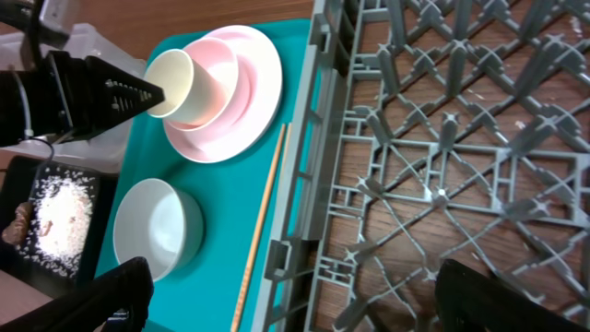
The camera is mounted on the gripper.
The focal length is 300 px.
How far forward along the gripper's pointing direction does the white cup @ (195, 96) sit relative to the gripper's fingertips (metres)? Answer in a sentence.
Counting only the direction the gripper points, the white cup @ (195, 96) is ahead of the jaw tips by 0.239 metres.
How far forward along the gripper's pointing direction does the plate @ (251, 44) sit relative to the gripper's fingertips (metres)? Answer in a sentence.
Counting only the direction the gripper points, the plate @ (251, 44) is ahead of the jaw tips by 0.330 metres.
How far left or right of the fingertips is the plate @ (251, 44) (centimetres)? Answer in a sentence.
To line the gripper up with the plate @ (251, 44), it needs to move 5.4 centimetres to the left.
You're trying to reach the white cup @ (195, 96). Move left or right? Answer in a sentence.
To reach the white cup @ (195, 96), the hand has to go left.
